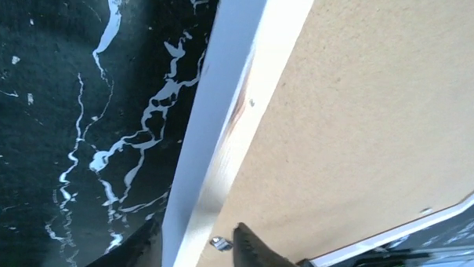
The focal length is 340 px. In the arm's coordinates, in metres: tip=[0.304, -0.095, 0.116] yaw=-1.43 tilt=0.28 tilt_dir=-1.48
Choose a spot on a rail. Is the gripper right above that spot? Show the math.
Rail: at (220, 141)
Spot straight below the gripper: (196, 224)
Gap right in the image ~ 0.009 m
Gap up in the image ~ 0.048 m
Image right, in the arm's axes = (cos(yaw), sin(yaw)) = (cos(-1.43), sin(-1.43)) = (0.140, -0.990)
Image up, in the arm's axes = (-sin(yaw), cos(yaw)) = (0.990, 0.140)
Move = gap right * image right + gap up * image up = 0.009 * (0.140, -0.990) + 0.048 * (0.990, 0.140) = (0.049, -0.002) m
New position = tip + move = (0.304, -0.095) + (0.049, -0.002) = (0.353, -0.097) m
Distance to move = sqrt(0.049**2 + (-0.002)**2) = 0.049 m
Lined up (within 0.02 m)? 0.049 >= 0.02, so no
